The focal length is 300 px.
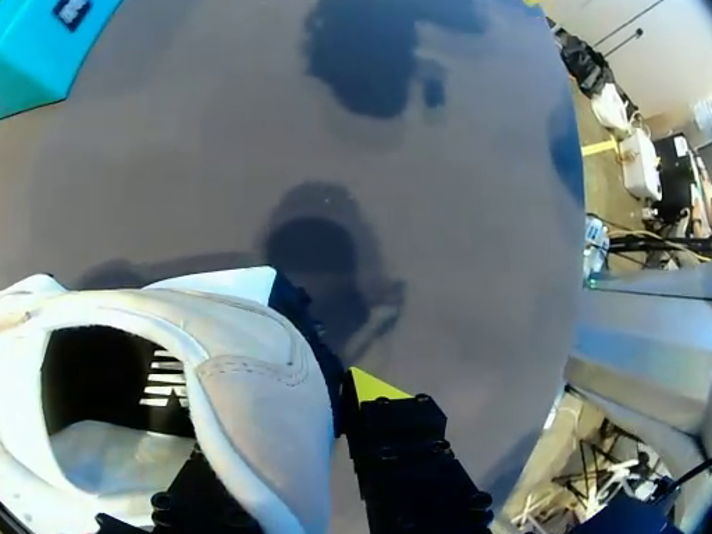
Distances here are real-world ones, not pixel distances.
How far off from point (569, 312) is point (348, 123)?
0.315 meters

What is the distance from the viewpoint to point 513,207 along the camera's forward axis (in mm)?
257

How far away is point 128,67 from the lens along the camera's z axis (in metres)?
0.186

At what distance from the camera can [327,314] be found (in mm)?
229

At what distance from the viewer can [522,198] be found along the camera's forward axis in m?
0.259

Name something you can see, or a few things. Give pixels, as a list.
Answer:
- shoe (237, 369)

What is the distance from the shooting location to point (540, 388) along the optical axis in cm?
27.2

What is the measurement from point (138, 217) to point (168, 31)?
21.7 cm

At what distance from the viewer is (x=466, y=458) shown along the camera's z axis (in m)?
0.259

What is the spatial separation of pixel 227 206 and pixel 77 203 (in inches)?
6.71

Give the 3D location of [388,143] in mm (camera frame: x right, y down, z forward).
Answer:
(30, -104, 234)

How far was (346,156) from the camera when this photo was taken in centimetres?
22.8

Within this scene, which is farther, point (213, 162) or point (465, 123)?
point (465, 123)

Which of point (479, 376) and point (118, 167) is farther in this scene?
point (479, 376)

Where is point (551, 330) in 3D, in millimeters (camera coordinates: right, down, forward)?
(220, 71, 271)

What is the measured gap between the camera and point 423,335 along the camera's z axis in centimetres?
24.3

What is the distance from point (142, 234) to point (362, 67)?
0.249 meters
